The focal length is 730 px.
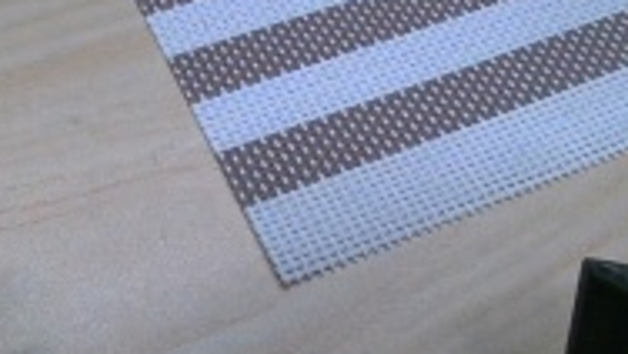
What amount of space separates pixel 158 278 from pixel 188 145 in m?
0.03

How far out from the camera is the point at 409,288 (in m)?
0.11

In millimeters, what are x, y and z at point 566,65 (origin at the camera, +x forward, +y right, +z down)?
(142, 45, -20)

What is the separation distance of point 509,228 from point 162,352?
0.06 m

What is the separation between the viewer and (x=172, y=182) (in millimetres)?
118

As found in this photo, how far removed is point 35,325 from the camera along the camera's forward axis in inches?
3.98

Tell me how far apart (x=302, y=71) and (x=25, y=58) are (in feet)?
0.17

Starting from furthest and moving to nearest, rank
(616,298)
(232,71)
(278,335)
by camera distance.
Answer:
(232,71)
(278,335)
(616,298)

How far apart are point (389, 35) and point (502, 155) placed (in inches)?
1.24

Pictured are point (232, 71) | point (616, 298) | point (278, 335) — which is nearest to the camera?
point (616, 298)

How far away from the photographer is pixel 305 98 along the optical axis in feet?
0.43

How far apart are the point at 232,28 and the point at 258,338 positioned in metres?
0.06

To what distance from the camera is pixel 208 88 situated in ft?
0.42

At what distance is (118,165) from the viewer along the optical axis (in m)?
0.12

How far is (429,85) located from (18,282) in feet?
0.26

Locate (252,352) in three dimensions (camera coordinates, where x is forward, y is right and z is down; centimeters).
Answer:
(10.4, -0.9, 2.6)

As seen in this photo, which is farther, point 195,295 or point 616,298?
point 195,295

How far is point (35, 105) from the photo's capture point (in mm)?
123

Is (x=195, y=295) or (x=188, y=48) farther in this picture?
(x=188, y=48)

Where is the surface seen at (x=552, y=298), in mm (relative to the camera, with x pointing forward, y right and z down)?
(115, 36, 19)

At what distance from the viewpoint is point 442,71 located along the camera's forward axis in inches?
5.42

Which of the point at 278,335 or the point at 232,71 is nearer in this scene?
the point at 278,335

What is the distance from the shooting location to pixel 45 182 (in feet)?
0.38
